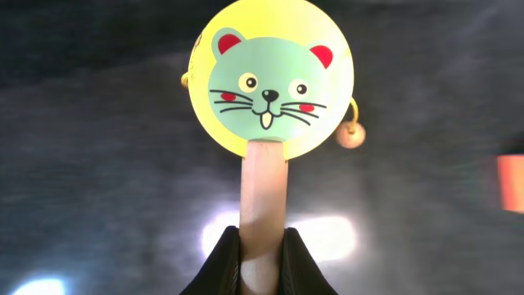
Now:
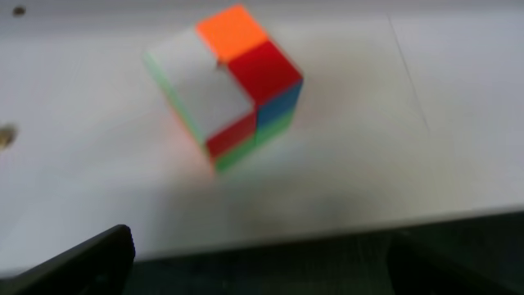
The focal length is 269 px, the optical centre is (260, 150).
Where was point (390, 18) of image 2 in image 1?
out of view
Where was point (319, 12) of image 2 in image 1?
out of view
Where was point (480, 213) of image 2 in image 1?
out of view
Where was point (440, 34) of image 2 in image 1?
out of view
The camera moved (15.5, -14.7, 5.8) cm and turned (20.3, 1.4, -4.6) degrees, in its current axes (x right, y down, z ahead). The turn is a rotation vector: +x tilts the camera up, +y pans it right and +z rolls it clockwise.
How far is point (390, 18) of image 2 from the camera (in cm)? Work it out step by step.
Same point in image 1: out of view, so can't triangulate
Estimated depth ≈ 22.0 cm
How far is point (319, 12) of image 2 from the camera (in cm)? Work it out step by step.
Same point in image 1: out of view, so can't triangulate
Estimated depth ≈ 22.0 cm
